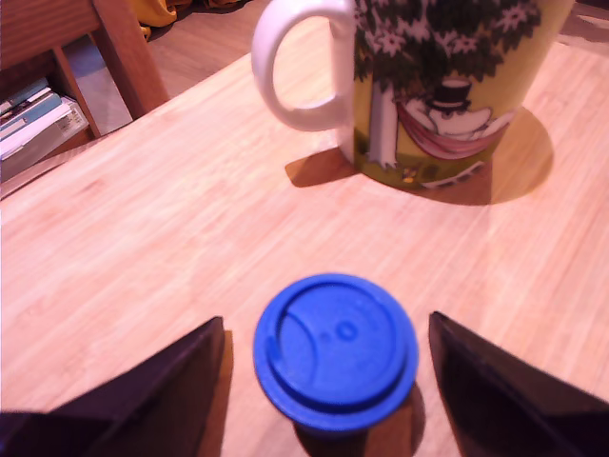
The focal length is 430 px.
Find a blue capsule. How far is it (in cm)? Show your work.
Pixel: (335, 350)
Edge pixels: (253, 353), (417, 353)
Span in pixels = 417 - 253 = 164 px
Physical span ≈ 3.6 cm
Depth = focal length × physical span / span in pixels = 430 × 3.6 / 164 = 9.4 cm
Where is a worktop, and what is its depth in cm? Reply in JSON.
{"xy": [143, 219], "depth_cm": 16.6}
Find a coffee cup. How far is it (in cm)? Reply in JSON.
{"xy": [447, 86], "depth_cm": 13.3}
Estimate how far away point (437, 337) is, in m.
0.117
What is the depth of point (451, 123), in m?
0.145
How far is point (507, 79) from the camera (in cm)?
13.4
